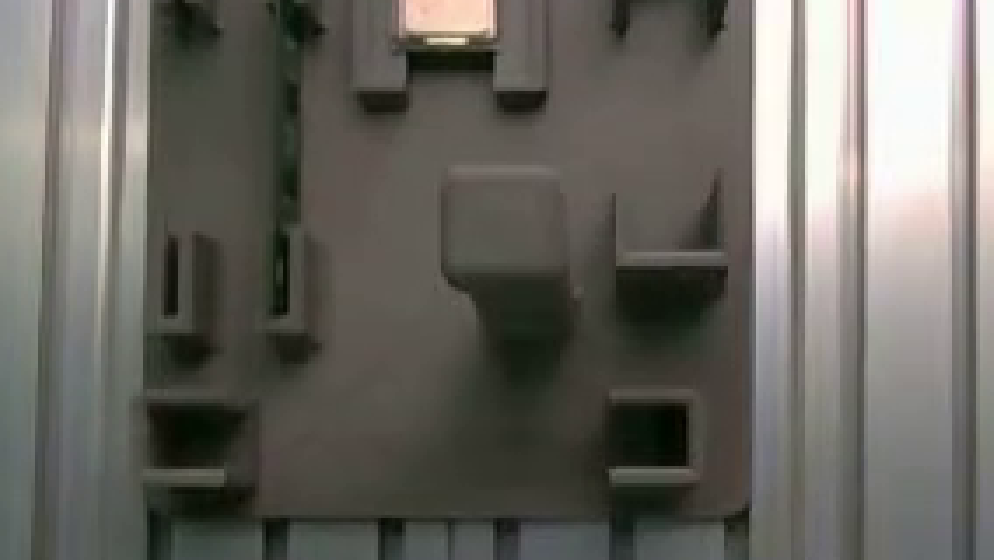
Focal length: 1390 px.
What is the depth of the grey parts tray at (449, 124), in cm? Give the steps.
Actual span ≈ 20.5 cm
Opposite edges: (152, 201), (750, 201)
Span in the image = 750 - 152 = 598 px
Distance = focal length × actual span / span in the image = 1390 × 20.5 / 598 = 47.7 cm
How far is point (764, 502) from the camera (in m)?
0.482
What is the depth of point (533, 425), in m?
0.474
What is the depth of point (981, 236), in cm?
48.9
